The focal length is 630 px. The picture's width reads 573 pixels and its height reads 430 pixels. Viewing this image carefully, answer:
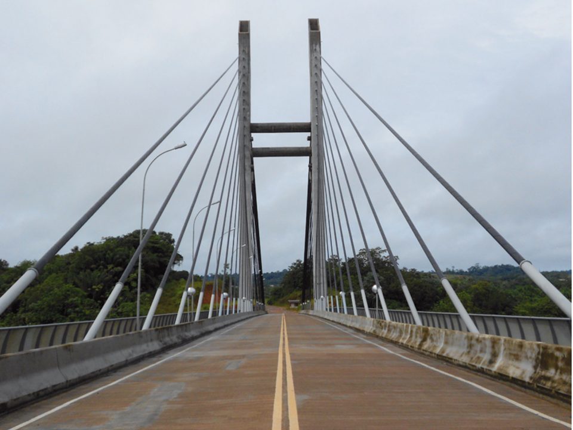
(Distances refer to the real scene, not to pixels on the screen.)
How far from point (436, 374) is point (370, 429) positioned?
656 cm

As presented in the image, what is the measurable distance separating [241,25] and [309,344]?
38516mm

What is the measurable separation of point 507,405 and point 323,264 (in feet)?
180

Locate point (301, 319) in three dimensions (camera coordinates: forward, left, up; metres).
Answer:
(60.97, -1.47, -10.05)

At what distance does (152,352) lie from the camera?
20.3 m

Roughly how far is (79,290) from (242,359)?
66965 mm

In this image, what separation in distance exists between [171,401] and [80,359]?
449 centimetres

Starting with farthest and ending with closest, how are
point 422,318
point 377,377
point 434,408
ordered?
point 422,318, point 377,377, point 434,408

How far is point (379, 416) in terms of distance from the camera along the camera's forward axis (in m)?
8.50

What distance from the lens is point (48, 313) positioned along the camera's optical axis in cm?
7012

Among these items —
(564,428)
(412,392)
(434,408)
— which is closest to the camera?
(564,428)

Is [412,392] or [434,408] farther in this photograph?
[412,392]

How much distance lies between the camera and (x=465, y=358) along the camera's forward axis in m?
15.1

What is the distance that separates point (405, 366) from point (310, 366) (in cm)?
233

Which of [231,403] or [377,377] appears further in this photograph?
[377,377]

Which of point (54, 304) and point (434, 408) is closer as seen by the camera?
point (434, 408)

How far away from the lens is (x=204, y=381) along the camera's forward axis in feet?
41.9

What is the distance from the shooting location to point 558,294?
475 inches

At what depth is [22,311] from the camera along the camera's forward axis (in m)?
72.2

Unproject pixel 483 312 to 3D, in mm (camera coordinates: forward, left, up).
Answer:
(78812, -24608, -12174)

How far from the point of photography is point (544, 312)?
6538 centimetres

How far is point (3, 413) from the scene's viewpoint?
31.5 feet

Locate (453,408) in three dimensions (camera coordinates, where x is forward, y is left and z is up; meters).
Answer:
(9.19, -2.43, -2.81)
